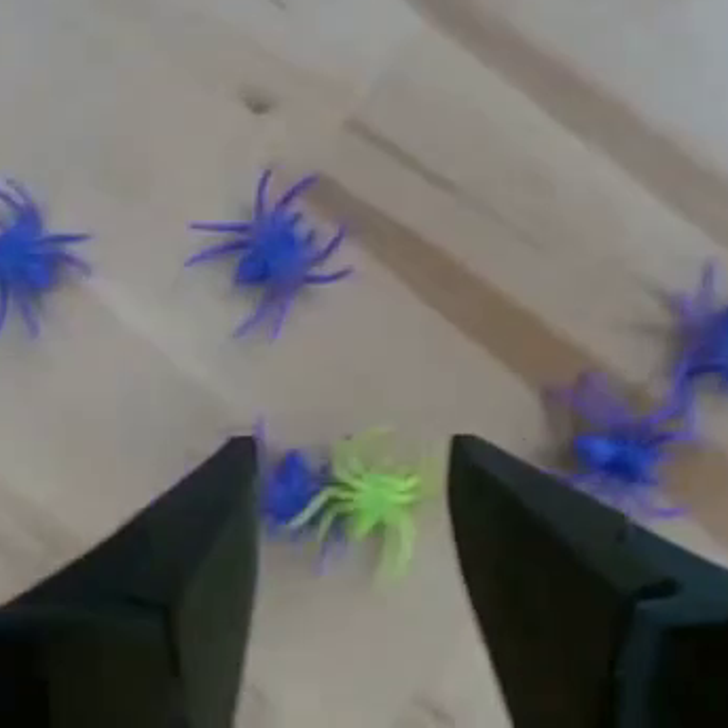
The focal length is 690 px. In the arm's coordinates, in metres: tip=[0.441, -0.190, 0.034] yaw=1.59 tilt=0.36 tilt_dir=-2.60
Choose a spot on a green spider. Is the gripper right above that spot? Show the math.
Green spider: at (373, 494)
Spot straight below the gripper: (381, 427)
Gap right in the picture ≈ -0.002 m
Gap up in the picture ≈ -0.015 m
Picture right, in the arm's axes = (cos(yaw), sin(yaw)) = (cos(1.59), sin(1.59)) = (-0.019, 1.000)
Picture up, in the arm's axes = (-sin(yaw), cos(yaw)) = (-1.000, -0.019)
Move = gap right · picture right + gap up · picture up = -0.002 · (-0.019, 1.000) + (-0.015) · (-1.000, -0.019) = (0.015, -0.002) m
New position = tip + move = (0.441, -0.190) + (0.015, -0.002) = (0.456, -0.192) m
Distance to move = √(0.015² + (-0.002)²) = 0.015 m
Lined up (within 0.02 m)? 0.015 < 0.02, so yes
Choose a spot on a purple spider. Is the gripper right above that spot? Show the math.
Purple spider: at (20, 259)
Spot straight below the gripper: (381, 427)
Gap right in the picture ≈ -0.079 m
Gap up in the picture ≈ 0.036 m
Picture right, in the arm's axes = (cos(yaw), sin(yaw)) = (cos(1.59), sin(1.59)) = (-0.019, 1.000)
Picture up, in the arm's axes = (-sin(yaw), cos(yaw)) = (-1.000, -0.019)
Move = gap right · picture right + gap up · picture up = -0.079 · (-0.019, 1.000) + 0.036 · (-1.000, -0.019) = (-0.034, -0.080) m
New position = tip + move = (0.441, -0.190) + (-0.034, -0.080) = (0.407, -0.270) m
Distance to move = √((-0.034)² + (-0.080)²) = 0.087 m
Lined up (within 0.02 m)? 0.087 ≥ 0.02, so no
